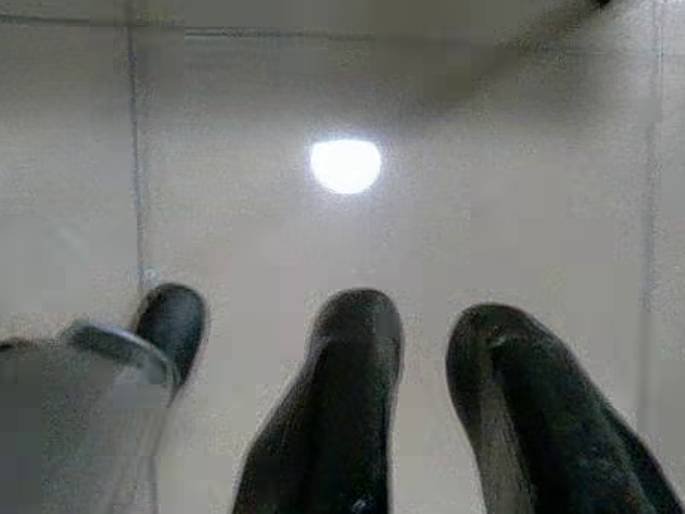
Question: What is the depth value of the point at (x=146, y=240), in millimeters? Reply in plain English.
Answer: The depth of the point at (x=146, y=240) is 595 mm.

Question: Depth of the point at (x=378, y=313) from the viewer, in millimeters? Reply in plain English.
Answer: From the viewpoint of this photo, the point at (x=378, y=313) is 84 mm away.

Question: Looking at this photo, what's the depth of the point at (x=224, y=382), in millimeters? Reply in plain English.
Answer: The camera is separated from the point at (x=224, y=382) by 604 mm.

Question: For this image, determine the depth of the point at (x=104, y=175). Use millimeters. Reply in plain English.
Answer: Relative to the camera, the point at (x=104, y=175) sits at a depth of 589 mm.

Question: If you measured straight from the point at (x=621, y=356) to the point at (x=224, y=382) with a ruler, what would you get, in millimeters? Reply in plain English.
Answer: Measured point to point, the point at (x=621, y=356) and the point at (x=224, y=382) are 441 mm apart.

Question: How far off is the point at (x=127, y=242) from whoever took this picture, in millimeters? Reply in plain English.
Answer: From the lens, the point at (x=127, y=242) is about 593 mm away.

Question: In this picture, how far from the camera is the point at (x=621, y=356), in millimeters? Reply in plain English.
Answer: The camera is separated from the point at (x=621, y=356) by 667 mm.

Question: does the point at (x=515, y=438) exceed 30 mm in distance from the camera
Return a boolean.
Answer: True

